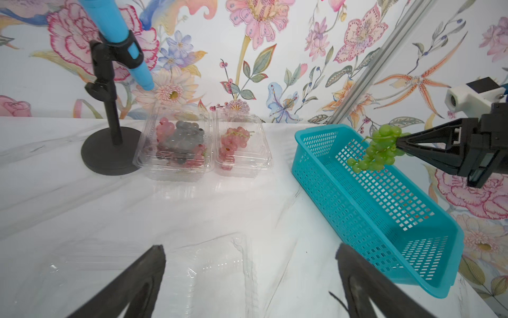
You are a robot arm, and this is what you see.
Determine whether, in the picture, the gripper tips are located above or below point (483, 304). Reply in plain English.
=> In the picture, the gripper tips are above point (483, 304).
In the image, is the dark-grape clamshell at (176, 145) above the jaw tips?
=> Yes.
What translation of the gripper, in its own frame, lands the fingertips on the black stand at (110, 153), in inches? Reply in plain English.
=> Move the gripper 10.2 in left, 2.2 in down and 9.0 in forward.
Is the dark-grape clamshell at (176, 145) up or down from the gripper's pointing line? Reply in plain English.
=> Shift down.
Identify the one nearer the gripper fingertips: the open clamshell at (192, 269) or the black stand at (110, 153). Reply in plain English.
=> The open clamshell.
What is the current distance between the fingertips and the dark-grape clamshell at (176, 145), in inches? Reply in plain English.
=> The gap is 10.6 in.
